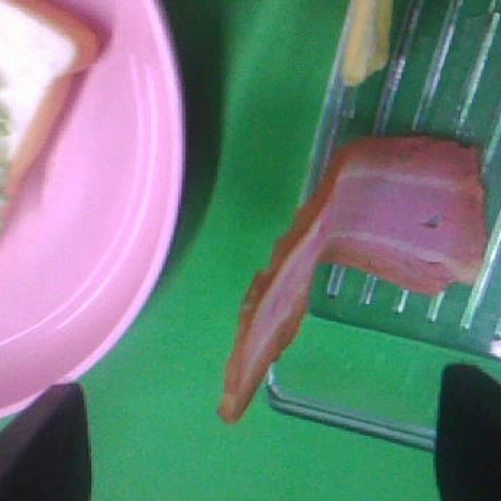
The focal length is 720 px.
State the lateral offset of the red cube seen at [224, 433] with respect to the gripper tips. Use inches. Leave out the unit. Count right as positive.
can't see any red cube
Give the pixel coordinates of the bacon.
[365, 238]
